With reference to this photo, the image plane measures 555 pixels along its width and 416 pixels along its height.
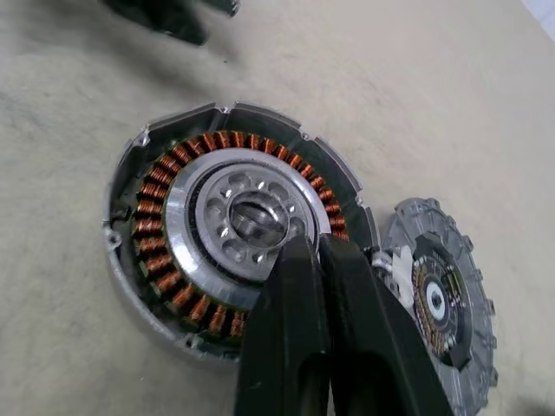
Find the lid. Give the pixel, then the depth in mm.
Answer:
[440, 297], 158 mm

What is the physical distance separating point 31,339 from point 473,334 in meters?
0.171

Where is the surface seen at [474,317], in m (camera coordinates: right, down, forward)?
(0.094, 0.051, 0.160)

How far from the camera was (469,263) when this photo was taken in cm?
17.6

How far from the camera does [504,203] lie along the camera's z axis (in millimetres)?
254

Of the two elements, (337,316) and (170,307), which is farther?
(170,307)

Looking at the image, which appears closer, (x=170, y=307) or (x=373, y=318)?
(x=373, y=318)

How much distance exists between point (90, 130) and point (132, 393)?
0.096 meters

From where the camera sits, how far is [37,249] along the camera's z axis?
0.359 feet

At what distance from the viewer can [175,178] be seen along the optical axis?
0.109 metres

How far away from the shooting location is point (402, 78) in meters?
0.263

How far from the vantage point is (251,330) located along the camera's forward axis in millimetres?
61

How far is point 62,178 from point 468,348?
17.9cm

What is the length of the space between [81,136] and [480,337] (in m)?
0.192

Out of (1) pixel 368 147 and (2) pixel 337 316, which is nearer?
(2) pixel 337 316

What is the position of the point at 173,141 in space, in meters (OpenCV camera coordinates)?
(-0.037, -0.024, 0.126)

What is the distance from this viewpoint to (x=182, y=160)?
117mm

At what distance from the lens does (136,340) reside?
11.0cm
